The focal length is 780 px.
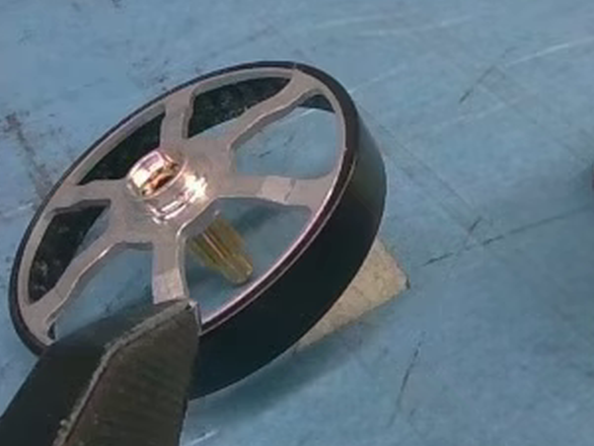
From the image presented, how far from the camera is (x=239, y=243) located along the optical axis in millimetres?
184

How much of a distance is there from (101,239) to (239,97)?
0.06m

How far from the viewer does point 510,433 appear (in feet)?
0.47

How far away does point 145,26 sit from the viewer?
0.896 ft

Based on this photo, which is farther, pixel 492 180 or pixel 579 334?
pixel 492 180

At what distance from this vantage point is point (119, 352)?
0.270ft

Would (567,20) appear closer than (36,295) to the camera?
No

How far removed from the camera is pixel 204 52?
0.839 feet

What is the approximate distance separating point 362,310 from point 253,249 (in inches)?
1.32

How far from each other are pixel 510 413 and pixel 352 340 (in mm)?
38

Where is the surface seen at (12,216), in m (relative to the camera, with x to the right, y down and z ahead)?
(-0.076, -0.001, 0.218)

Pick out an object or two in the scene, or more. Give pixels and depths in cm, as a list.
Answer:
- motor rotor (192, 214): 16.0 cm

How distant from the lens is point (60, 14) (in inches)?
11.39

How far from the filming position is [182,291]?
0.15 meters

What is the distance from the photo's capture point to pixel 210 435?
0.16 metres

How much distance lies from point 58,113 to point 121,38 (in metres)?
0.04

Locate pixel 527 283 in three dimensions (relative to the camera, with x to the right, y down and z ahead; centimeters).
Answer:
(5.1, 1.3, 16.9)

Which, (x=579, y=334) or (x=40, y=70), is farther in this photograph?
(x=40, y=70)
